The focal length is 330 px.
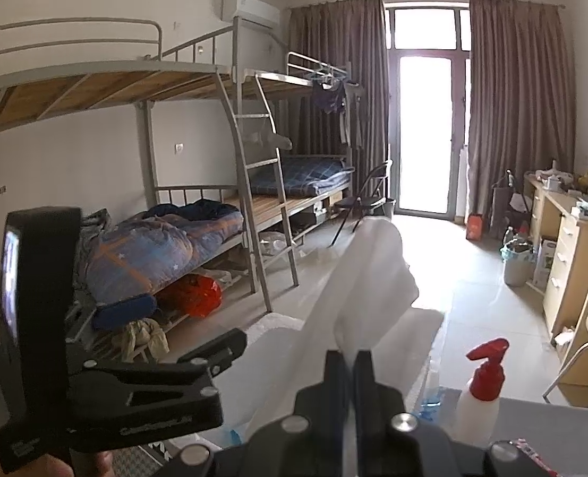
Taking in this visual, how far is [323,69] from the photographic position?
269.9cm

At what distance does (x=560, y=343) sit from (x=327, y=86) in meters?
2.608

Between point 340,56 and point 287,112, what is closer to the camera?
point 340,56

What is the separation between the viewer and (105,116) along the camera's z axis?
1954 millimetres

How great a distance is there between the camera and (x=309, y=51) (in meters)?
3.459

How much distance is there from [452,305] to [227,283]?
1495 millimetres

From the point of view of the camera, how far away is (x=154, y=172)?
2.402m

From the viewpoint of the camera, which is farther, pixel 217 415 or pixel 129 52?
pixel 129 52

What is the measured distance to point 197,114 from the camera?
2.760 meters

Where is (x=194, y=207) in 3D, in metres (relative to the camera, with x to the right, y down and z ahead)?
(-0.632, -0.205, 1.981)

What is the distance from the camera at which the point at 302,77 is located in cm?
254.2

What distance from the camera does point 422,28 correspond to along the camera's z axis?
291.2 centimetres

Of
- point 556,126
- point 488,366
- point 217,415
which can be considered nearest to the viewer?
point 217,415

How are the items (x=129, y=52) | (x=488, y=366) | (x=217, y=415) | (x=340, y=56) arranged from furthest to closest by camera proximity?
(x=340, y=56)
(x=129, y=52)
(x=488, y=366)
(x=217, y=415)

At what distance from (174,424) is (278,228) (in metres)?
2.659

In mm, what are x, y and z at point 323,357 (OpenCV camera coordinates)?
(11, 49, 127)

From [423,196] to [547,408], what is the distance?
3.490 meters

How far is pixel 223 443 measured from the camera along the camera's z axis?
0.253 metres

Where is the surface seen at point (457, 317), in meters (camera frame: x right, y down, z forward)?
(0.971, 0.465, 1.730)

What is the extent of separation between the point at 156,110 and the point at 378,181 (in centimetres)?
209.0

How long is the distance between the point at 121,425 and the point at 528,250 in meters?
2.493

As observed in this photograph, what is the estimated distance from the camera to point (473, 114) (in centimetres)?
284.7

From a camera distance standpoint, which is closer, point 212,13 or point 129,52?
point 129,52
